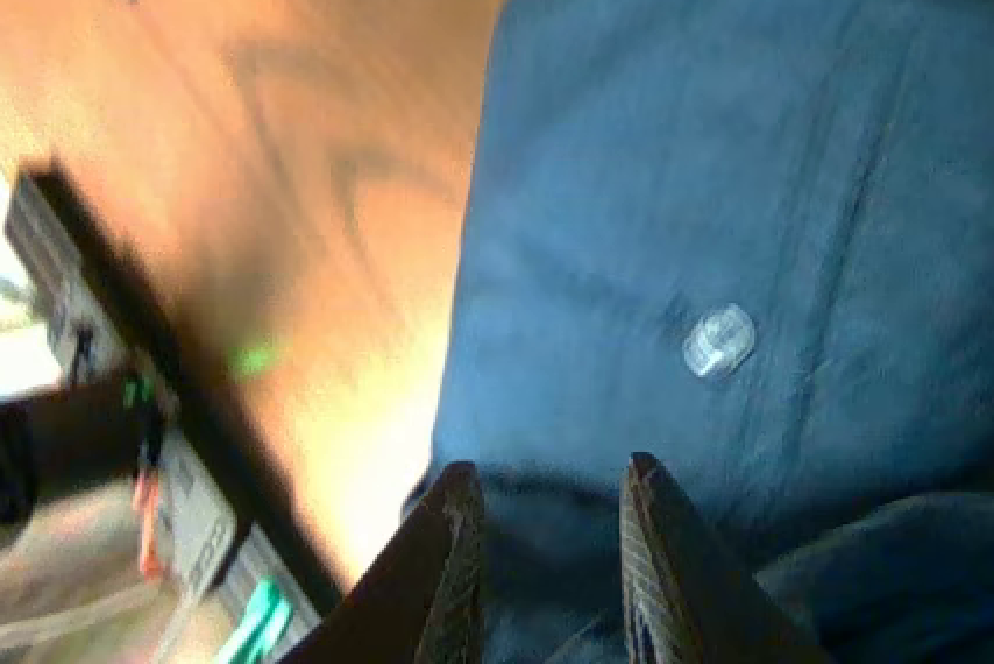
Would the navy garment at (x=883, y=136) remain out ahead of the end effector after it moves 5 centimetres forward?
yep
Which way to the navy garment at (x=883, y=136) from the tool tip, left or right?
right
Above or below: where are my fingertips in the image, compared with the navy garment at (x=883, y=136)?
below
